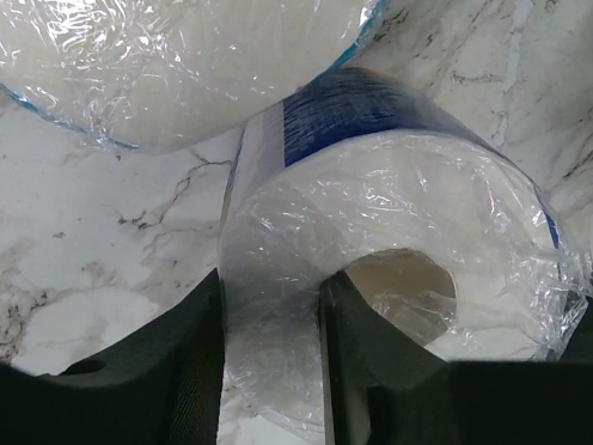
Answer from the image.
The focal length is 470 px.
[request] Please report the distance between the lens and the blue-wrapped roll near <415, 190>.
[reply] 4.7 in.
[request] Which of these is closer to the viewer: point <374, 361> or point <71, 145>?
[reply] Point <374, 361>.
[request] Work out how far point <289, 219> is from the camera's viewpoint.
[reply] 4.8 in.
